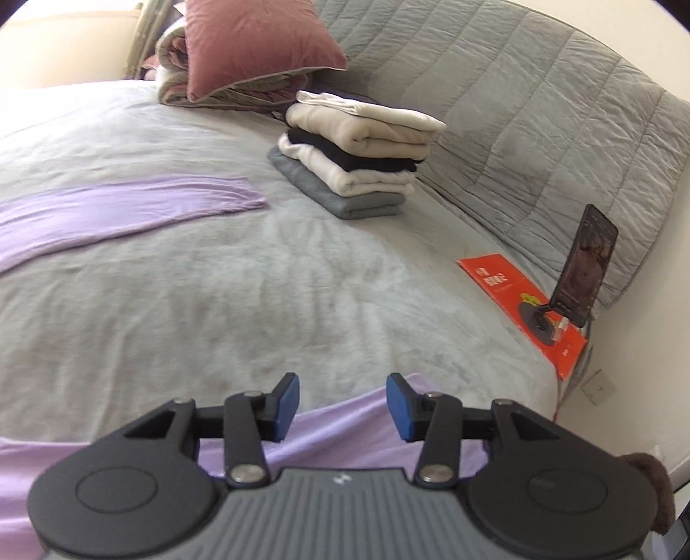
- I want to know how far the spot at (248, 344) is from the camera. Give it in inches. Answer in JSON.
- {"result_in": 8.3}
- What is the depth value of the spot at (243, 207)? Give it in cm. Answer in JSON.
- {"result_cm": 36.3}
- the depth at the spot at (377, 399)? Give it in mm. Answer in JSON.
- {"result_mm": 215}
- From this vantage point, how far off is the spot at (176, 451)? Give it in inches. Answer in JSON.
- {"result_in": 2.4}
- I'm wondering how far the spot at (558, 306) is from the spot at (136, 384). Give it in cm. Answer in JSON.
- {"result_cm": 45.8}
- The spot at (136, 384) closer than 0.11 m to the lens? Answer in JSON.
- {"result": false}
